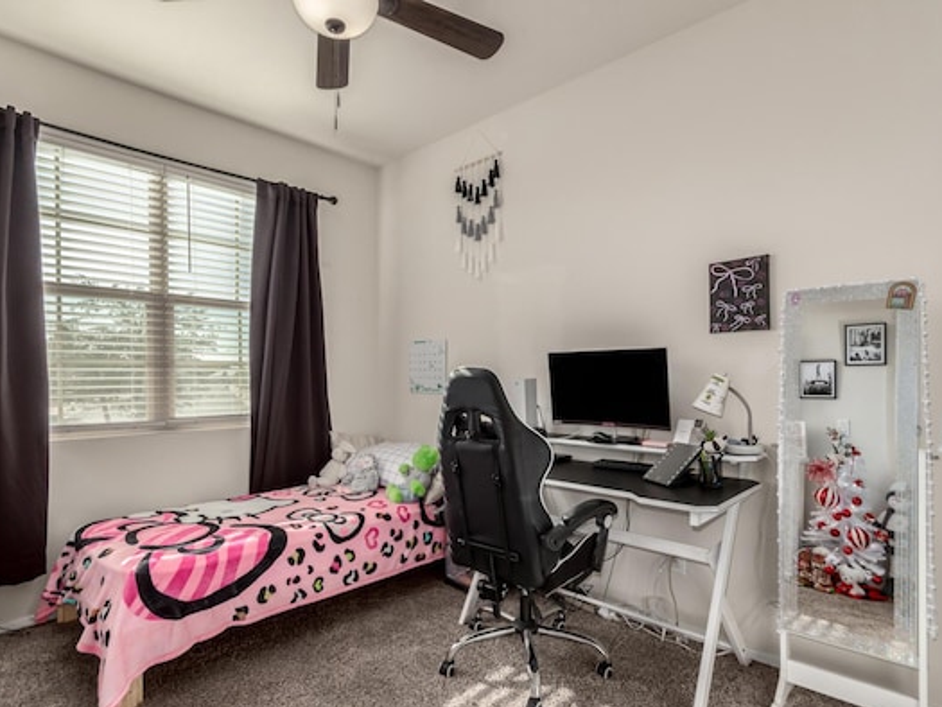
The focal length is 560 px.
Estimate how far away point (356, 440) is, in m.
3.789
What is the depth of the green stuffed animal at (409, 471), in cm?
318.8
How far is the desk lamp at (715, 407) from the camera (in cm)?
244.5
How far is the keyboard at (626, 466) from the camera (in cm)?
261.9
